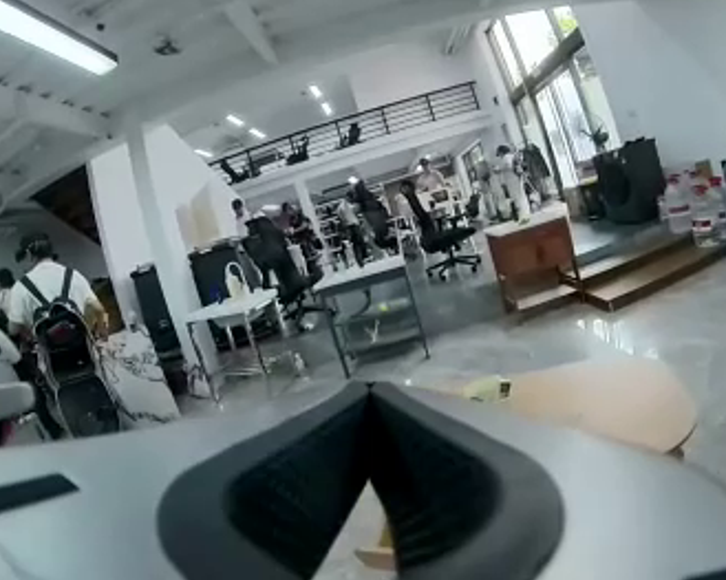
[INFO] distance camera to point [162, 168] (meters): 2.85
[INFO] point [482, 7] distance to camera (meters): 2.16
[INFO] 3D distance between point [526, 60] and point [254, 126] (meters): 4.74
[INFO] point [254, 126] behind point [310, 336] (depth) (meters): 1.94
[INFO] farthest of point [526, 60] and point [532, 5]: point [526, 60]
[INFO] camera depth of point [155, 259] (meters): 2.84
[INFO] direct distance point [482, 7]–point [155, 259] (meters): 3.80
